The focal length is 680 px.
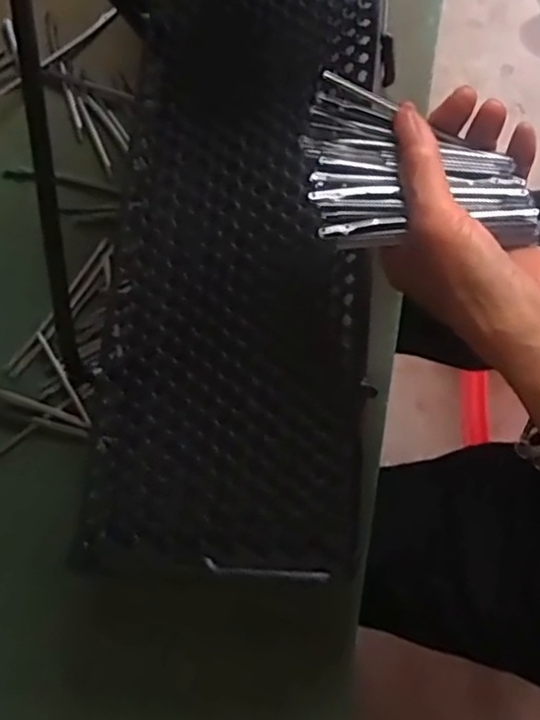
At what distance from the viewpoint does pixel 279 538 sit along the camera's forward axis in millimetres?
380

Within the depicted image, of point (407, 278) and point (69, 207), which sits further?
point (69, 207)

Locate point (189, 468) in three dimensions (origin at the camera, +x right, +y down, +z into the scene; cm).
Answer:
(-3.8, 5.2, 38.8)

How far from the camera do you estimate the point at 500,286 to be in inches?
10.87

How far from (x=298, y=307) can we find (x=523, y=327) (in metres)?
0.137

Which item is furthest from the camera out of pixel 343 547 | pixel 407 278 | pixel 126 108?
pixel 126 108

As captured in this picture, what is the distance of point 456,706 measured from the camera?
1018mm

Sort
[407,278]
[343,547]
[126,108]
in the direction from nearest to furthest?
[407,278], [343,547], [126,108]

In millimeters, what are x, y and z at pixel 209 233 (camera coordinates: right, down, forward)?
(-32, -71, 378)

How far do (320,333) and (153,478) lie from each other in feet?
0.367

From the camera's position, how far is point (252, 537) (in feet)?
1.256

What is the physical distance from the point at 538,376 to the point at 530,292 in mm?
35

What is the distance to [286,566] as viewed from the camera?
0.379m

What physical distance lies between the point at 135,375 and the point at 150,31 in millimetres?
201

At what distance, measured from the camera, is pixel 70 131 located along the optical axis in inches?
19.11

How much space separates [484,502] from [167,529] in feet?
1.217

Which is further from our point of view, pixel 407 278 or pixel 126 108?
pixel 126 108

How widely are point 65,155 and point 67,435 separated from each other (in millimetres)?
187

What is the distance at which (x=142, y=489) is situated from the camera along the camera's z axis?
0.392 m

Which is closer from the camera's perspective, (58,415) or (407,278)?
(407,278)

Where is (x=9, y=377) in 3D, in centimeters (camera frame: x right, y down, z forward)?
(-16.3, 0.5, 49.3)

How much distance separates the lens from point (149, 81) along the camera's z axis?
475 millimetres

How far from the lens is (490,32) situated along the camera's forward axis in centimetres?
98.9
